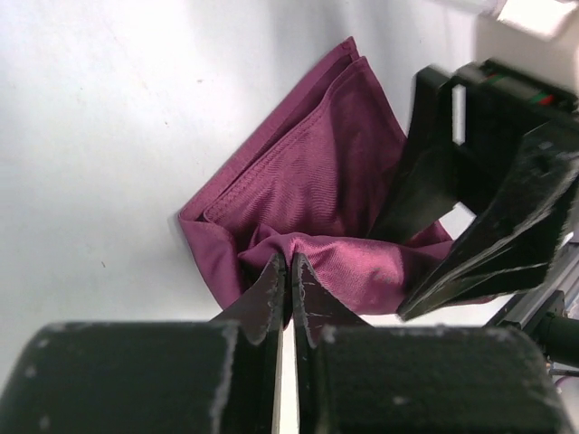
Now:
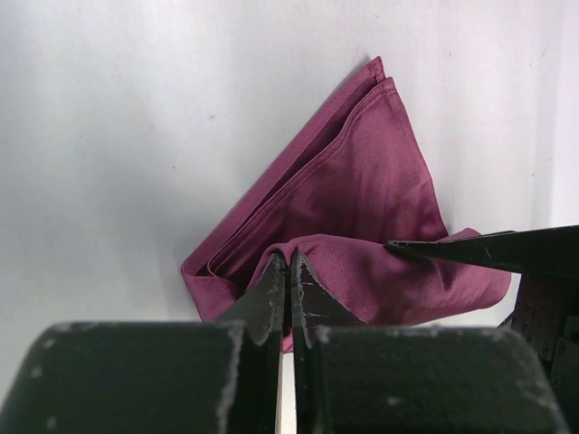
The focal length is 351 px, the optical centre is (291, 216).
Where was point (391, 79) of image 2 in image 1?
[364, 57]
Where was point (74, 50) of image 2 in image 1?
[74, 12]
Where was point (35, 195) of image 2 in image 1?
[40, 138]
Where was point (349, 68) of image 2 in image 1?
[325, 46]
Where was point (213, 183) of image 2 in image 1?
[203, 141]
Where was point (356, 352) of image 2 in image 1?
on the gripper
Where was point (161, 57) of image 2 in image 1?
[151, 24]
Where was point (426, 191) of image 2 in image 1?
hidden
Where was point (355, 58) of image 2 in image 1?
[330, 37]
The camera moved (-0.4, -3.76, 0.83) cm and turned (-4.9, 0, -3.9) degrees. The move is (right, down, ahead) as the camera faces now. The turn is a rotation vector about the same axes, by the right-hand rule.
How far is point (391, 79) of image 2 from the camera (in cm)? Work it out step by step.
Same point in image 1: (364, 57)
Lens distortion: small
Without the rotation = (364, 57) rotated by (4.9, 0, 3.9) degrees = (379, 25)
Parallax in y = 25 - 79 = -54 px
Pixels from centre = 25 - 216 = -191 px
Depth = (focal length * move down - pixels from centre * move ahead) / parallax = (351 * (-3.76) - (-191) * 0.83) / (-54) = (-1319.76 - (-158.53)) / (-54) = -1161.23 / (-54) = 21.5 cm
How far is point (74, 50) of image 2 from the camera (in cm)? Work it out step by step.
Same point in image 1: (74, 12)
Lens distortion: small
Without the rotation = (74, 12) rotated by (4.9, 0, 3.9) degrees = (78, -46)
Parallax in y = -46 - 50 = -96 px
Pixels from centre = -46 - 216 = -262 px
Depth = (focal length * move down - pixels from centre * move ahead) / parallax = (351 * (-3.76) - (-262) * 0.83) / (-96) = (-1319.76 - (-217.46)) / (-96) = -1102.3 / (-96) = 11.5 cm
